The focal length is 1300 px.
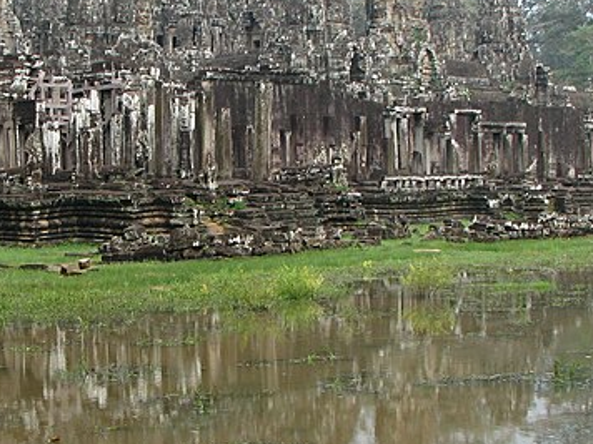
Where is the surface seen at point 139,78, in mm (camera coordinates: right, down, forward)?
(-3445, -3143, 28281)

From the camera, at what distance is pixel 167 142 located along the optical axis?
28962 mm

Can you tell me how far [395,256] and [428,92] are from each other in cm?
1660

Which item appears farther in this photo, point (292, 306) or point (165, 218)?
point (165, 218)

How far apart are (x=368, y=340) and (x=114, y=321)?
9.76 feet

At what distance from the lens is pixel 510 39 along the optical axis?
1908 inches

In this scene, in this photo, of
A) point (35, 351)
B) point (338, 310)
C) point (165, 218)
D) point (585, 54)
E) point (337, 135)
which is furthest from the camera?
point (585, 54)

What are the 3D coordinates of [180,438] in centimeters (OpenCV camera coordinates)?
(-78, 145, 869)

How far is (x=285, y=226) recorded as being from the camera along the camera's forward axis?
23.8 m

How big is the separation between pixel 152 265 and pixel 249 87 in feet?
40.7

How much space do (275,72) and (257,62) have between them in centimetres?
332

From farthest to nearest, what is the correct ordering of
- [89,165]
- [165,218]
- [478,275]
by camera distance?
[89,165] → [165,218] → [478,275]

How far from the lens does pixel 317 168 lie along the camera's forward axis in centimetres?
2997

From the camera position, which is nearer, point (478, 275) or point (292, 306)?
point (292, 306)

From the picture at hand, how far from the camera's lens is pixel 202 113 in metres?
30.0

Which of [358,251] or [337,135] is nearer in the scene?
[358,251]

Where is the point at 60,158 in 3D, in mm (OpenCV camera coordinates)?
(-5097, -1371, 27818)

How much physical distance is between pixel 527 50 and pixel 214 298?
34.9 metres

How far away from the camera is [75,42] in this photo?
3574 cm

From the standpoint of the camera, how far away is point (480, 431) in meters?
8.92

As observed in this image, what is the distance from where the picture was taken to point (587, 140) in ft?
141

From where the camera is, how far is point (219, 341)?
12.8 metres

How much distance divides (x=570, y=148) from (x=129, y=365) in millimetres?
32777
